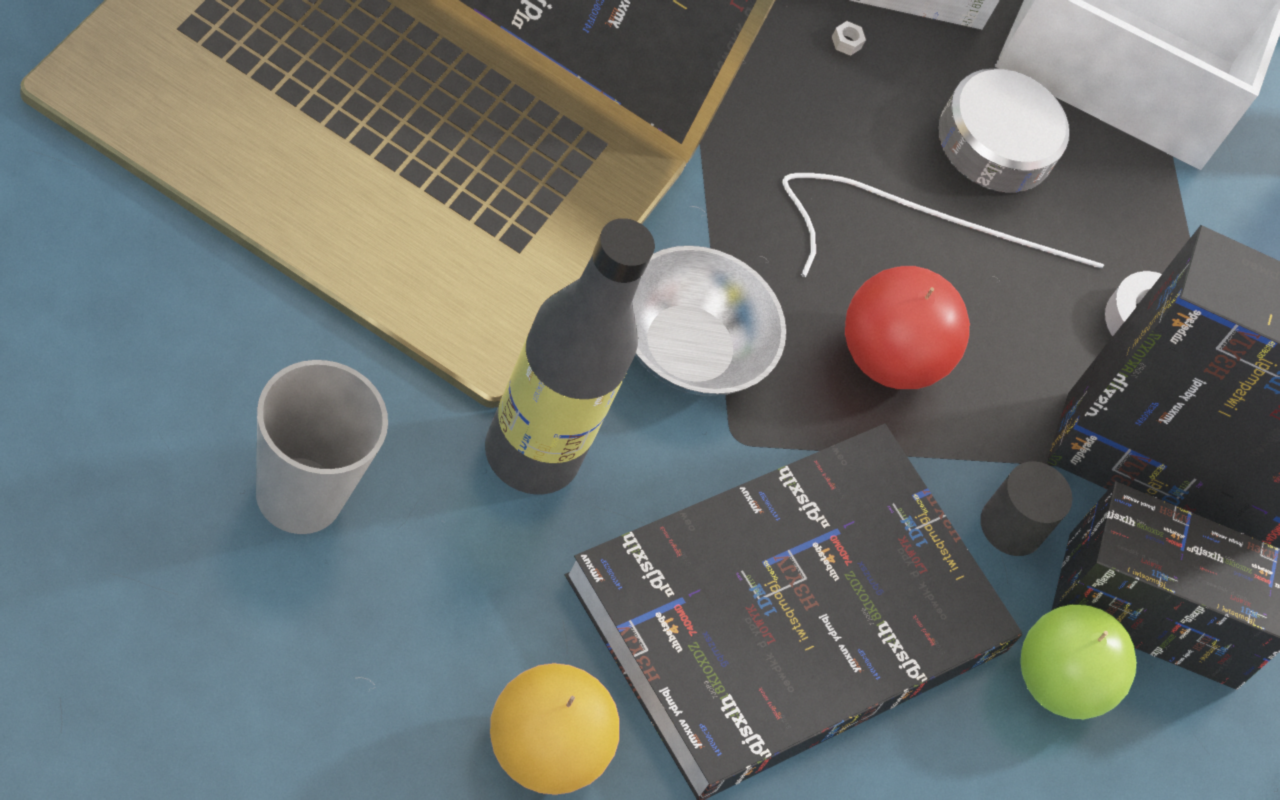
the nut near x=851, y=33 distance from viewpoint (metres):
1.76
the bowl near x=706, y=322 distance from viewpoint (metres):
1.61
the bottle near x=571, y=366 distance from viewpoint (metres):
1.40
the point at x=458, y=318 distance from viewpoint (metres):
1.55
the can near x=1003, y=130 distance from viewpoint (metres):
1.71
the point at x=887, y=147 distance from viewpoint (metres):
1.72
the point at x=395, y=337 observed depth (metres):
1.54
